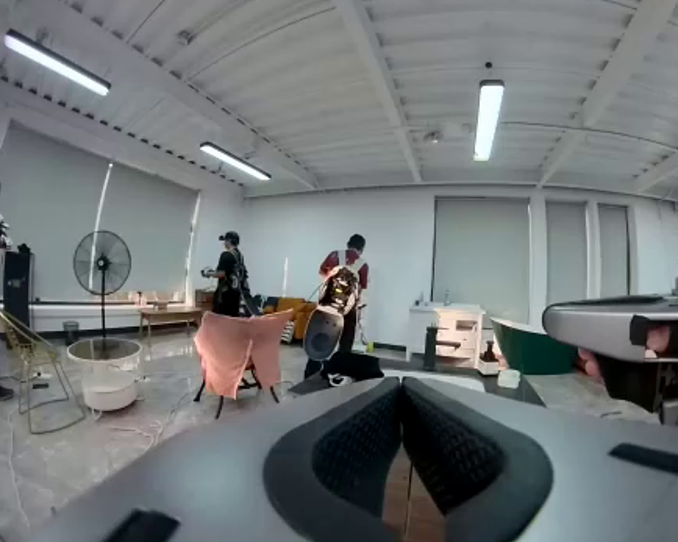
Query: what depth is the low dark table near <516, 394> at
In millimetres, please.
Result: 607 mm
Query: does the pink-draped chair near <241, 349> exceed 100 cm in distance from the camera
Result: yes
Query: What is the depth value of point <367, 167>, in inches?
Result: 137.9 in
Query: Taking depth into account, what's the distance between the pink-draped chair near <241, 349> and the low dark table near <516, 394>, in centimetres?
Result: 151.3 cm
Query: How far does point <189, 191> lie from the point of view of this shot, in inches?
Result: 167.1 in
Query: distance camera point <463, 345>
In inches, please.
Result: 105.7 in
